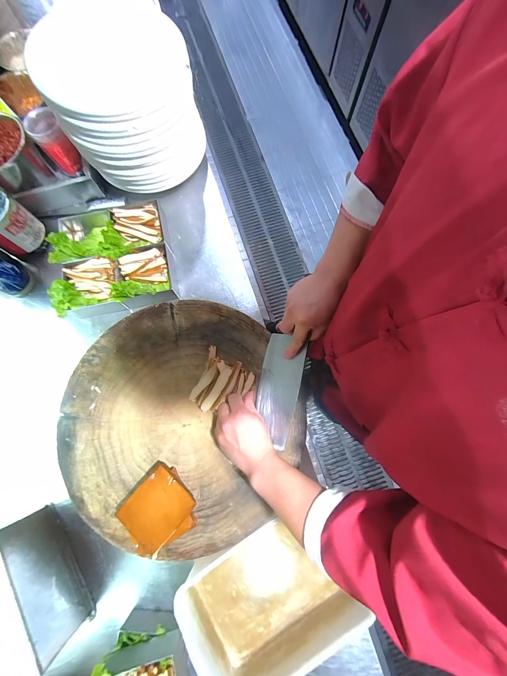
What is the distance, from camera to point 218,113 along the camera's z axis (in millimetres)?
1847

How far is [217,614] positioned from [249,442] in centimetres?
37.2

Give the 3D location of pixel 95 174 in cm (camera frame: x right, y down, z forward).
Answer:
(-40.2, -41.6, 68.7)

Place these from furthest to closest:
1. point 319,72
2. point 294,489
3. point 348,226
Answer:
point 319,72
point 348,226
point 294,489

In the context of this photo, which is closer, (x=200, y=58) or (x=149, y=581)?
(x=149, y=581)

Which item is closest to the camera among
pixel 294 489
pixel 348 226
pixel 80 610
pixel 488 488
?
pixel 488 488

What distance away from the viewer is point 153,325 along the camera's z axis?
54.7 centimetres

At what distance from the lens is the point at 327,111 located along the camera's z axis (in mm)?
1817

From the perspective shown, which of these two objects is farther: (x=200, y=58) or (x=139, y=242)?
(x=200, y=58)

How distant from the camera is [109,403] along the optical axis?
1.704 feet

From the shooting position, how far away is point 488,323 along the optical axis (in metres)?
0.180

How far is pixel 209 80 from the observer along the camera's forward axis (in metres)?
1.882

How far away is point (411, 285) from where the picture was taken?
0.807ft

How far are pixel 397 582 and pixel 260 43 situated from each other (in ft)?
9.023

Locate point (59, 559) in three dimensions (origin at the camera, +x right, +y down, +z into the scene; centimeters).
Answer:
(-37.4, 42.8, 52.0)

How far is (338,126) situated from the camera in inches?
70.84

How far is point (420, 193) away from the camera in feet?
0.789

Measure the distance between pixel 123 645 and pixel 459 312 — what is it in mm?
712

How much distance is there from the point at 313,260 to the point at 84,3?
4.177ft

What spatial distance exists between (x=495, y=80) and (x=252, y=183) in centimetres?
174.4

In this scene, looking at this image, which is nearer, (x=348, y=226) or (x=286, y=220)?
(x=348, y=226)

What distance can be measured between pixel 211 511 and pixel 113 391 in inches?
11.30

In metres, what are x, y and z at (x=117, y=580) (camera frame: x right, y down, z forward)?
(-0.269, 0.480, 0.532)
